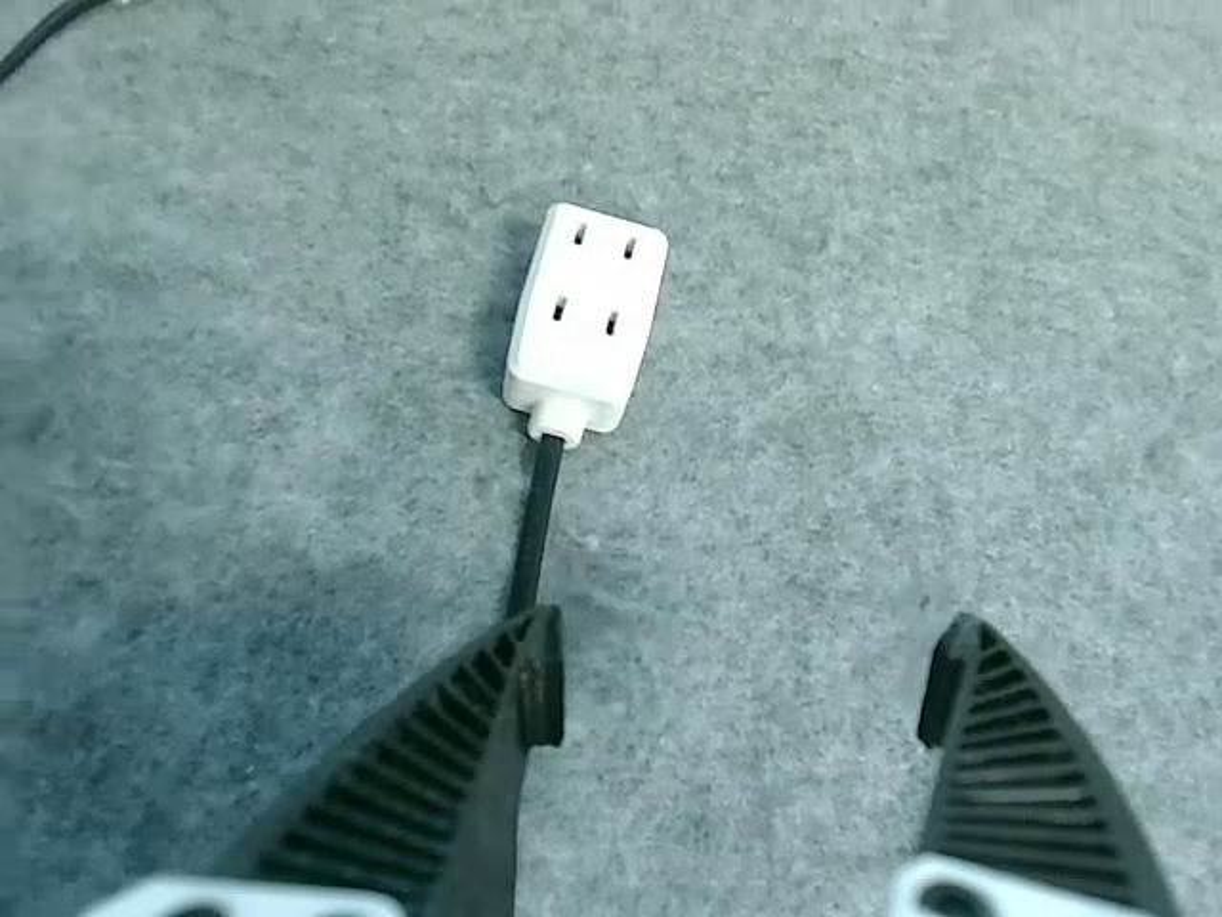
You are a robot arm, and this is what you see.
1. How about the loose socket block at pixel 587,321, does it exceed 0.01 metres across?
Yes
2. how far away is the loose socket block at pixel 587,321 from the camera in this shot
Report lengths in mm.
Roughly 195 millimetres
